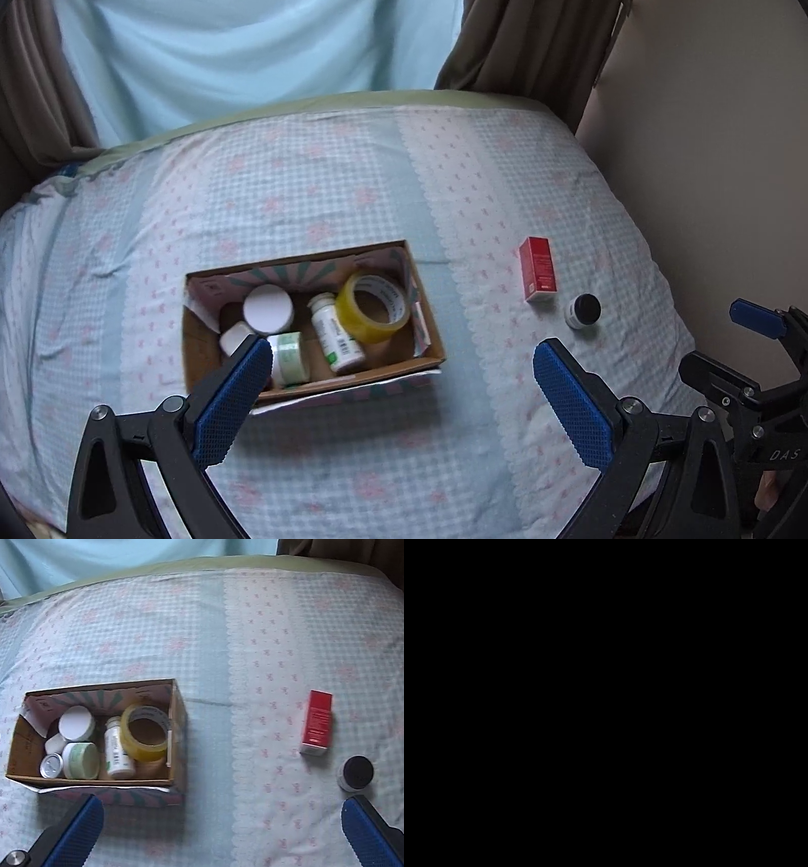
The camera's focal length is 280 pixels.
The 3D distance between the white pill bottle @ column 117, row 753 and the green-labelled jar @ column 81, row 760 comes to 0.06 m.
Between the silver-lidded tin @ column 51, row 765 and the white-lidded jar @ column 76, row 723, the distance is 0.09 m.
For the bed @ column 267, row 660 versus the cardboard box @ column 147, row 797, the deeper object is the bed.
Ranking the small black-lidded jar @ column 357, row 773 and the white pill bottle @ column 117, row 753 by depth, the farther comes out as the white pill bottle.
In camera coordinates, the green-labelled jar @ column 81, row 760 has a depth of 0.42 m.
